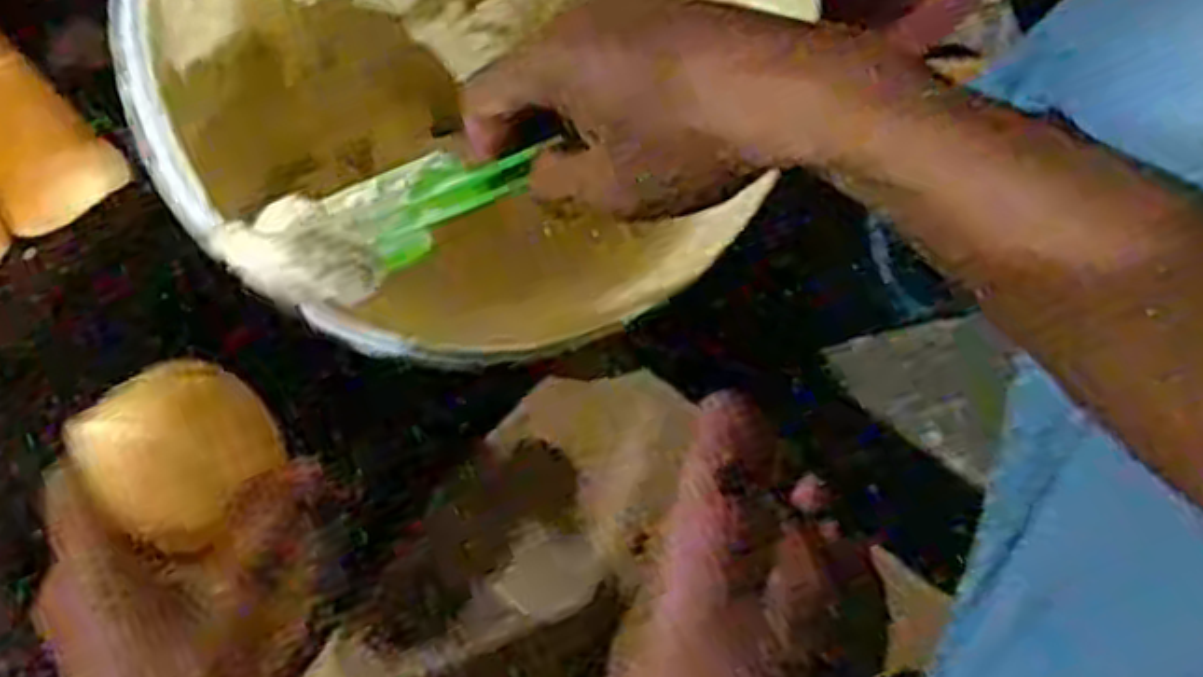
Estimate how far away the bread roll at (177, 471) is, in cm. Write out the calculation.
Opposite edges: (104, 515), (261, 399)
Physical size ≈ 7.5 cm
Size in pixels = √((261 - 104)² + (515 - 399)²) = 195 px
Focal length ≈ 1320 px
Depth = focal length × physical size / size in pixels = 1320 × 7.5 / 195 = 50.8 cm
